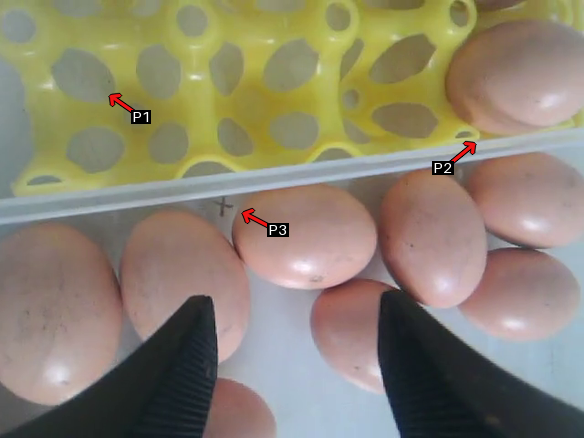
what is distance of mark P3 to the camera 0.172 m
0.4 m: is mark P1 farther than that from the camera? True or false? false
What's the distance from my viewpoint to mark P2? 0.159 m
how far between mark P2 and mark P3 0.087 m
